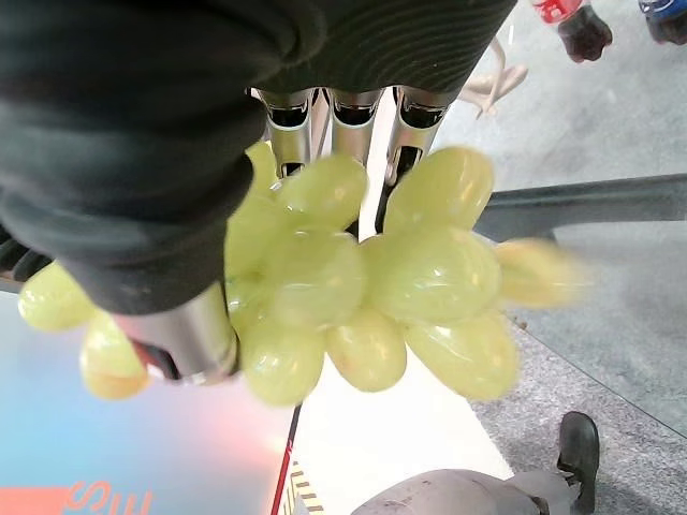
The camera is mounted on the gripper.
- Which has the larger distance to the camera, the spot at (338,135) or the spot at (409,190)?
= spot at (338,135)
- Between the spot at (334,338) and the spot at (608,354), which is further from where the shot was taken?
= spot at (608,354)
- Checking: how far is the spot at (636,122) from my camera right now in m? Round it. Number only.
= 0.65
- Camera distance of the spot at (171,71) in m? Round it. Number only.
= 0.04
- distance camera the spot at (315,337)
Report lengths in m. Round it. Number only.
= 0.09
